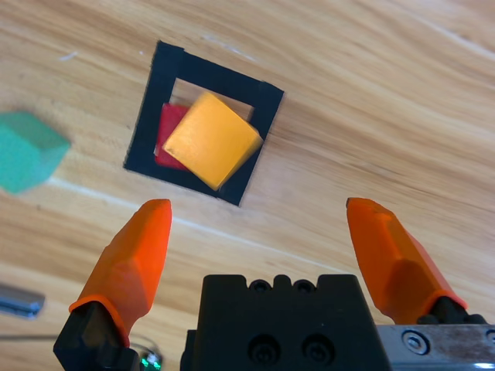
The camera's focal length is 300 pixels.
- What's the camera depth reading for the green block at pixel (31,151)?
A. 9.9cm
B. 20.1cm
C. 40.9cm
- B
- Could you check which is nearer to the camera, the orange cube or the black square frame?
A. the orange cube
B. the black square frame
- A
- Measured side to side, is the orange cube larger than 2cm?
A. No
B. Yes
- B
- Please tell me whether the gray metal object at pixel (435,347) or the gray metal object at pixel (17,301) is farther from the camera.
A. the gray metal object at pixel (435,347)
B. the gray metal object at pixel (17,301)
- B
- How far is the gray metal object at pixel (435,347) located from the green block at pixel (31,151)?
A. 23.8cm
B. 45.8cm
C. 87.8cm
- A
